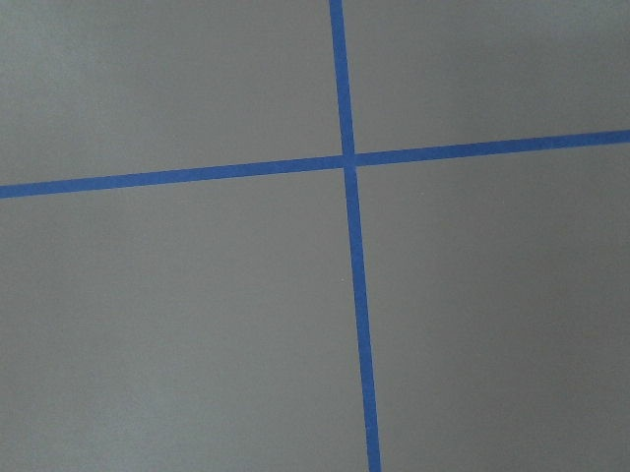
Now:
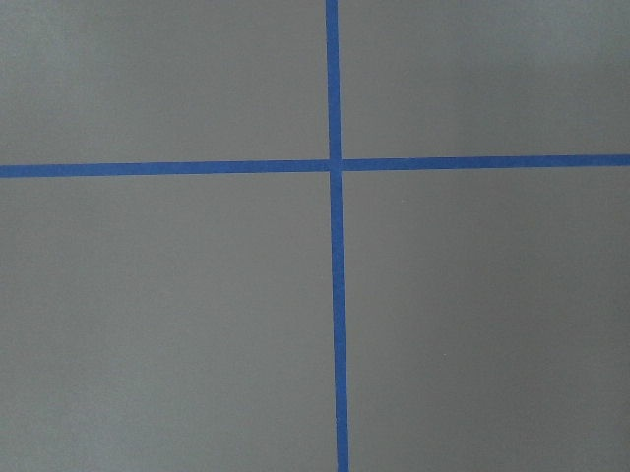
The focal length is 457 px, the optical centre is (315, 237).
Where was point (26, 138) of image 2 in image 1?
[32, 155]
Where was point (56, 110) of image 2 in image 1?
[61, 125]
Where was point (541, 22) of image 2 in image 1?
out of view
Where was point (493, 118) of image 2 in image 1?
[515, 99]
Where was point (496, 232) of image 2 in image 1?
[526, 221]
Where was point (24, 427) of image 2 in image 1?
[46, 449]
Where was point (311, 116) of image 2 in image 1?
[320, 112]
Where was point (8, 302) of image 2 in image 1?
[24, 322]
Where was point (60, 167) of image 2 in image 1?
[68, 182]
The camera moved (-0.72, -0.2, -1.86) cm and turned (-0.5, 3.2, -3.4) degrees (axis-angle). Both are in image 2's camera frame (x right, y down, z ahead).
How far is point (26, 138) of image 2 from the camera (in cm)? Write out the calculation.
Match in image 1: (32, 155)
Lens distortion: small
Without the rotation = (32, 155) rotated by (0.5, -3.2, 3.4) degrees = (1, 130)
Shift in x = 1 - 26 = -25 px
Pixels from centre = 1 - 315 = -314 px
Depth = (focal length × move right - pixels from centre × move ahead) / shift = (457 × (-0.72) - (-314) × (-1.86)) / (-25) = (-329.04 - 584.04) / (-25) = -913.08 / (-25) = 36.5 cm
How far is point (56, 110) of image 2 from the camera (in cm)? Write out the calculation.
Match in image 1: (61, 125)
Lens distortion: small
Without the rotation = (61, 125) rotated by (0.5, -3.2, 3.4) degrees = (33, 101)
Shift in x = 33 - 56 = -23 px
Pixels from centre = 33 - 315 = -282 px
Depth = (focal length × move right - pixels from centre × move ahead) / shift = (457 × (-0.72) - (-282) × (-1.86)) / (-23) = (-329.04 - 524.52) / (-23) = -853.56 / (-23) = 37.1 cm
